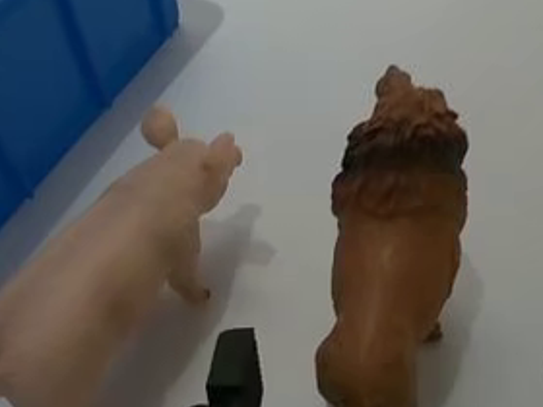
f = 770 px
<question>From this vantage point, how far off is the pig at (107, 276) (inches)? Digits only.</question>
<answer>7.3</answer>
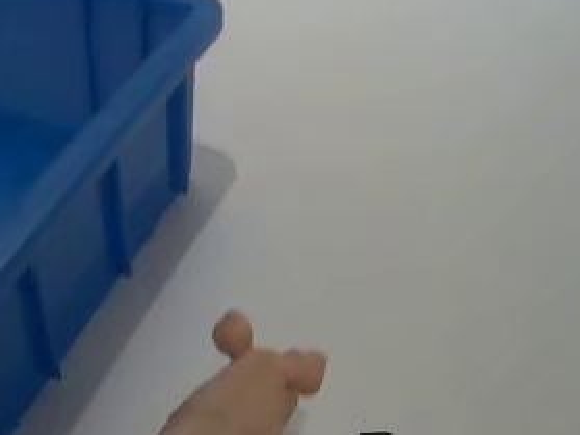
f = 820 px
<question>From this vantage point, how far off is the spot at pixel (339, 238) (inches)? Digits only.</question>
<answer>11.9</answer>
